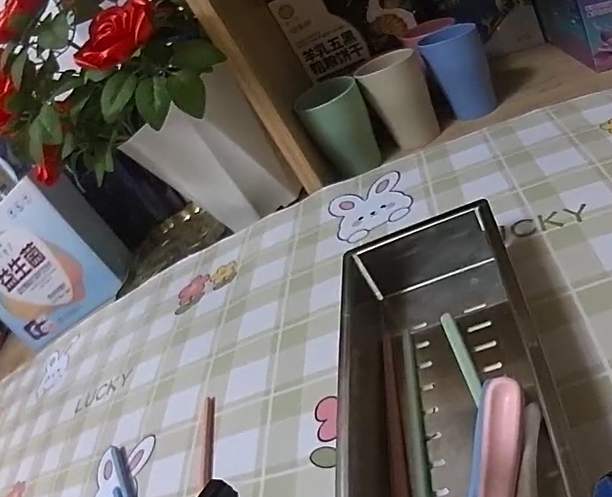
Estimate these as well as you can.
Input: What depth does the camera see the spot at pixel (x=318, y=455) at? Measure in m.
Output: 0.256 m
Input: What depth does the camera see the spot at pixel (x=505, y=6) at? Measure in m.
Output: 0.636 m
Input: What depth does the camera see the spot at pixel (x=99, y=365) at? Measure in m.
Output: 0.512 m
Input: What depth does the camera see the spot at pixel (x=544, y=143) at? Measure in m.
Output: 0.387 m
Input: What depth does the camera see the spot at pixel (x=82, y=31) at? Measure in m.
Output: 0.508 m
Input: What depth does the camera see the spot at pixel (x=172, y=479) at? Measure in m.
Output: 0.306 m
